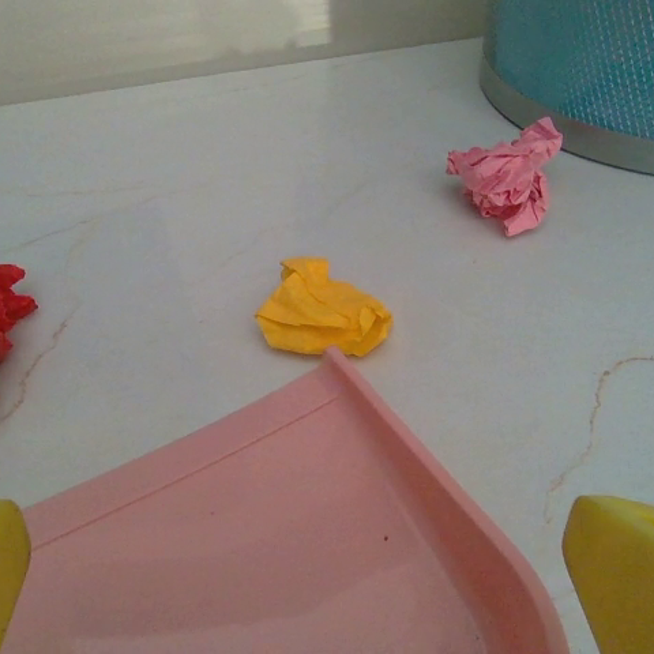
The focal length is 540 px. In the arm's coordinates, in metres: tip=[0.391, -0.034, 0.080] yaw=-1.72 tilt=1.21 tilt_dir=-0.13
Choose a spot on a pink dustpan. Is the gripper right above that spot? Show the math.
Pink dustpan: at (299, 527)
Going straight down, the gripper lands at: (308, 630)
Offset right in the picture ≈ -0.002 m
Offset up in the picture ≈ 0.027 m
Picture right, in the arm's axes = (cos(yaw), sin(yaw)) = (cos(-1.72), sin(-1.72)) = (-0.149, -0.989)
Picture up, in the arm's axes = (-sin(yaw), cos(yaw)) = (0.989, -0.149)
Move = offset right * picture right + offset up * picture up = -0.002 * (-0.149, -0.989) + 0.027 * (0.989, -0.149) = (0.027, -0.002) m
Target = tip + move = (0.391, -0.034) + (0.027, -0.002) = (0.418, -0.036) m
Distance to move = sqrt(0.027^2 + (-0.002)^2) = 0.027 m
Lined up (within 0.02 m)? 0.027 >= 0.02, so no
